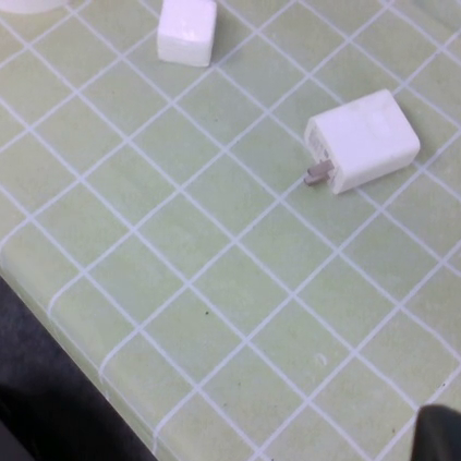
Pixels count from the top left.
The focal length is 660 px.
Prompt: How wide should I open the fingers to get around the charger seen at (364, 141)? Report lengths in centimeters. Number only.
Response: 5.8

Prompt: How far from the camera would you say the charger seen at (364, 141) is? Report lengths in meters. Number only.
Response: 0.386

